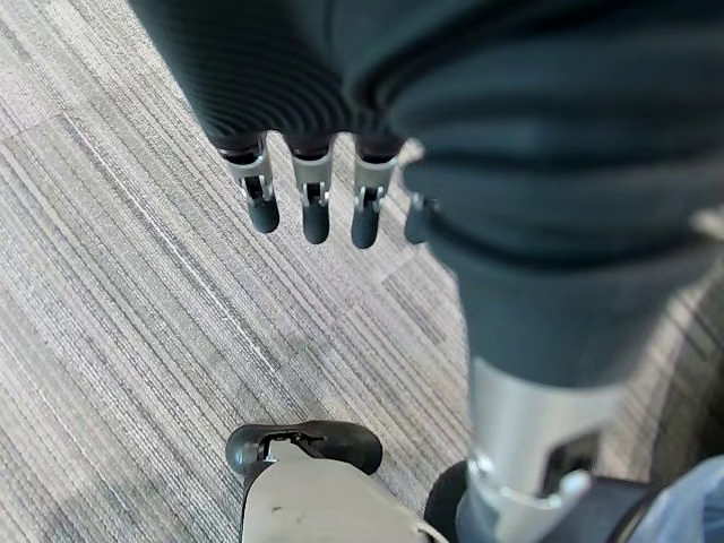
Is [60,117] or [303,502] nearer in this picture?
[303,502]

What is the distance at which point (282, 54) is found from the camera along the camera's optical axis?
0.176ft

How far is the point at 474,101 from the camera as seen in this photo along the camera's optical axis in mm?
45

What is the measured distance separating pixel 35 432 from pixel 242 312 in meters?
0.26

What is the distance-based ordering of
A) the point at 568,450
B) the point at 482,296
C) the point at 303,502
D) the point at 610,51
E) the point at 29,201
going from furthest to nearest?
the point at 29,201, the point at 303,502, the point at 568,450, the point at 482,296, the point at 610,51

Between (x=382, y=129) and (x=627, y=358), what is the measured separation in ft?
0.21

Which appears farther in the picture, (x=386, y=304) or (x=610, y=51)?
(x=386, y=304)

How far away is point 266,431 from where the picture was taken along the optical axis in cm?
42.2

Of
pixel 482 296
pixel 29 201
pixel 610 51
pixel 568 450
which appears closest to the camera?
pixel 610 51

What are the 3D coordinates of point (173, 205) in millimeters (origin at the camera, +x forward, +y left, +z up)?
(487, 270, 120)

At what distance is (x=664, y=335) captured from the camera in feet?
2.08

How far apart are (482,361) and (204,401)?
17.37 inches

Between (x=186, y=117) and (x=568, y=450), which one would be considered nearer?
(x=568, y=450)

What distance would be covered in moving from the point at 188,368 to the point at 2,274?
247mm

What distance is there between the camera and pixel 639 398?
0.58 metres

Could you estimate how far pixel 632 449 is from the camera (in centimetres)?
55.9

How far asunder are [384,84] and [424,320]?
490 millimetres

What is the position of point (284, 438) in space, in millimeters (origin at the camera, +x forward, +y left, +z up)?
(416, 101, -172)

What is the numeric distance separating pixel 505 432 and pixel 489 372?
29 mm

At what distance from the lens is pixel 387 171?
0.12 m

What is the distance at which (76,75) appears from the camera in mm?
496

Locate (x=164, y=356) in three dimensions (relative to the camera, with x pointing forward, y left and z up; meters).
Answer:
(0.443, 0.257, -0.081)

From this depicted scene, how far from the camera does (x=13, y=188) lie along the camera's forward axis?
0.45 metres
